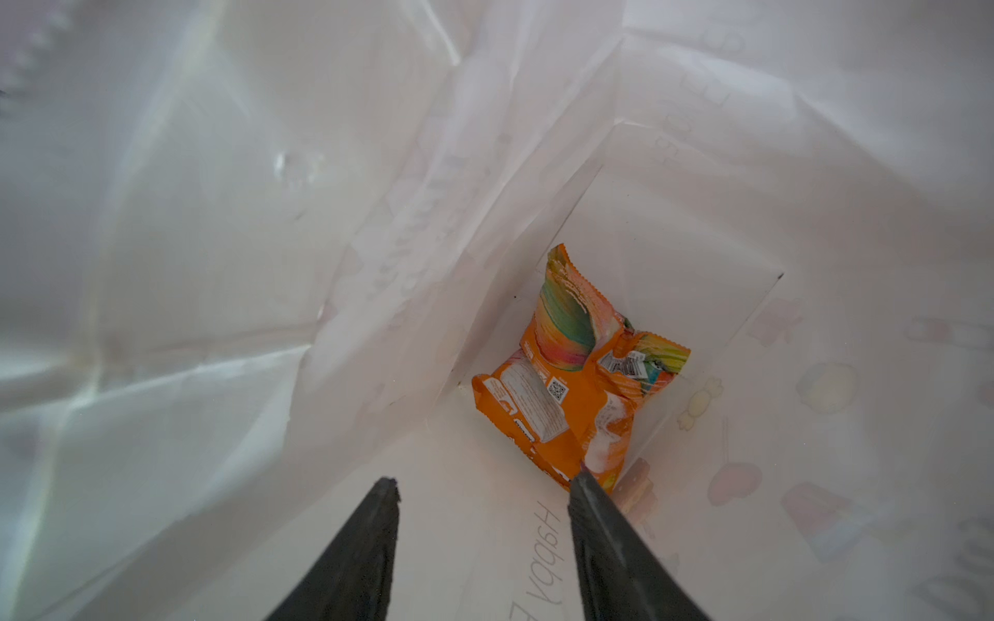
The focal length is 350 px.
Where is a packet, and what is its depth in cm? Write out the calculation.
Position in the image: (564, 395)
Edges: (528, 457), (616, 311)
Apparent size = sqrt((616 - 528)^2 + (457 - 311)^2) = 170 px
Real size: about 11.0 cm
Distance from the camera = focal length * real size / apparent size = 350 * 11.0 / 170 = 22.6 cm
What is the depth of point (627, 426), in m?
0.223
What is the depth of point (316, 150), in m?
0.067
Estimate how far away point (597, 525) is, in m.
0.074
